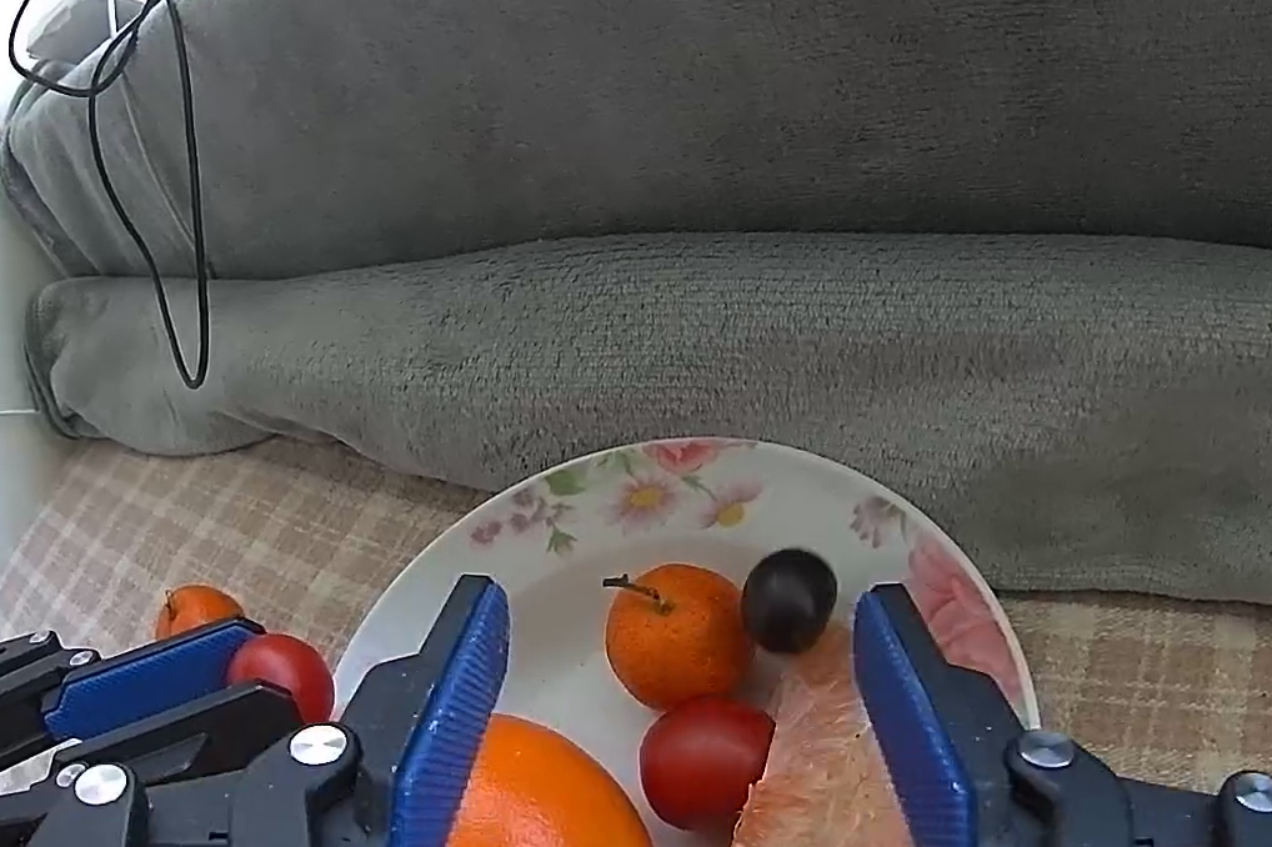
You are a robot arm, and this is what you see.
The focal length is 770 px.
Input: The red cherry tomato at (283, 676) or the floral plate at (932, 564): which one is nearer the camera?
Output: The red cherry tomato
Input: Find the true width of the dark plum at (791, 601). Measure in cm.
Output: 2.1 centimeters
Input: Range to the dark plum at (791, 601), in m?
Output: 0.164 meters
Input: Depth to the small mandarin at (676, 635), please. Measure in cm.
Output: 17.1 centimeters
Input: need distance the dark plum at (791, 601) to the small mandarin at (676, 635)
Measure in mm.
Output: 28 millimeters
